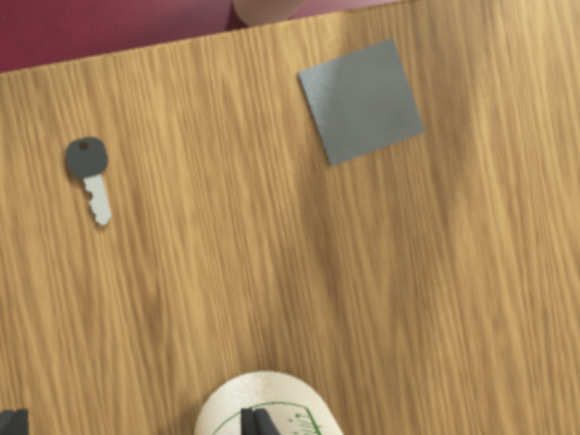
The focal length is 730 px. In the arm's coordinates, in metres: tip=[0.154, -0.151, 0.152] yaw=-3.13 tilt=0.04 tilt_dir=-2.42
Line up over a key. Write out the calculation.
Key: at (91, 172)
Going straight down, the gripper lands at: (155, 243)
Gap right in the image ~ -0.029 m
Gap up in the image ~ 0.033 m
Image right, in the arm's axes = (cos(yaw), sin(yaw)) = (cos(-3.13), sin(-3.13)) = (-1.000, -0.012)
Image up, in the arm's axes = (-sin(yaw), cos(yaw)) = (0.012, -1.000)
Move = gap right * image right + gap up * image up = -0.029 * (-1.000, -0.012) + 0.033 * (0.012, -1.000) = (0.029, -0.033) m
Target = tip + move = (0.154, -0.151) + (0.029, -0.033) = (0.183, -0.184) m
Length of the move = sqrt(0.029**2 + (-0.033)**2) = 0.044 m
Lined up to begin with (within 0.02 m)? 0.044 >= 0.02, so no
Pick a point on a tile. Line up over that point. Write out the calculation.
Tile: at (361, 102)
Going straight down, the gripper lands at: (155, 243)
Gap right in the image ~ 0.095 m
Gap up in the image ~ 0.064 m
Image right, in the arm's axes = (cos(yaw), sin(yaw)) = (cos(-3.13), sin(-3.13)) = (-1.000, -0.012)
Image up, in the arm's axes = (-sin(yaw), cos(yaw)) = (0.012, -1.000)
Move = gap right * image right + gap up * image up = 0.095 * (-1.000, -0.012) + 0.064 * (0.012, -1.000) = (-0.094, -0.065) m
Target = tip + move = (0.154, -0.151) + (-0.094, -0.065) = (0.060, -0.216) m
Length of the move = sqrt((-0.094)**2 + (-0.065)**2) = 0.114 m
Lined up to begin with (within 0.02 m)? 0.114 >= 0.02, so no
